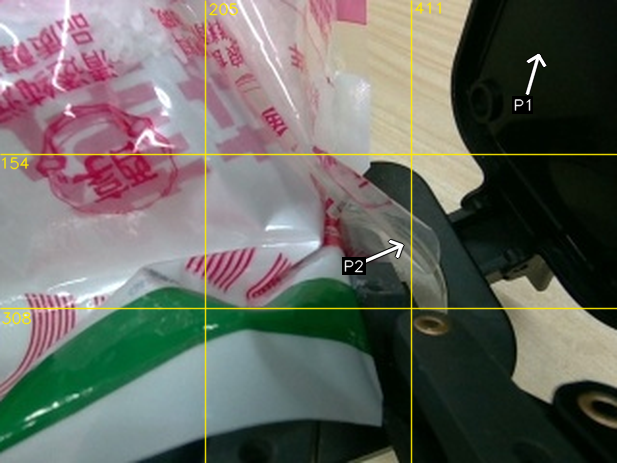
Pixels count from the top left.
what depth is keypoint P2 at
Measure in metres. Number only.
0.092
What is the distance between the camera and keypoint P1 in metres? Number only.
0.084
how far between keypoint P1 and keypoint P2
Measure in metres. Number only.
0.047
